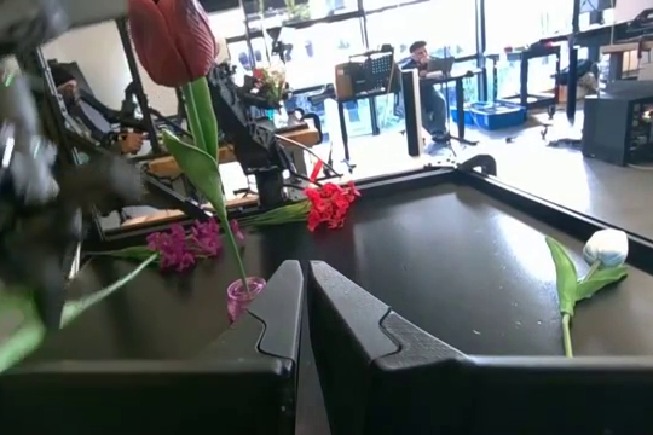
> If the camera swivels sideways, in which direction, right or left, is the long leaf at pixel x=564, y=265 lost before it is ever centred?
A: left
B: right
A
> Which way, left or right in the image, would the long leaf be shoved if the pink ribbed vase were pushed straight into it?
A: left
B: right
B
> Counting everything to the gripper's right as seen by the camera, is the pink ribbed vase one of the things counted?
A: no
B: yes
A
